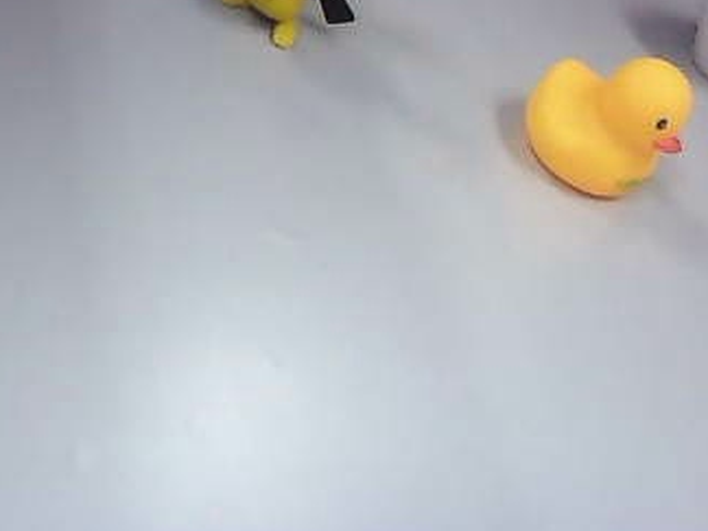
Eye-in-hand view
How far is it from pixel x=304, y=427 over to the yellow duck at x=606, y=121?
Answer: 6.2 inches
Given the yellow duck at x=606, y=121 and pixel x=304, y=427, return the one closer to the camera.
Answer: pixel x=304, y=427
Estimate the distance from the camera to pixel x=234, y=521.
Answer: 8.4 inches
Straight-line distance, pixel x=234, y=521 to pixel x=536, y=180?
Answer: 7.0 inches
How far from pixel x=125, y=42 is pixel x=169, y=488?
Answer: 6.4 inches
What's the range from the camera to pixel x=125, y=42?
Answer: 12.5 inches
What depth does the camera see pixel x=379, y=298 at?
Answer: 11.0 inches
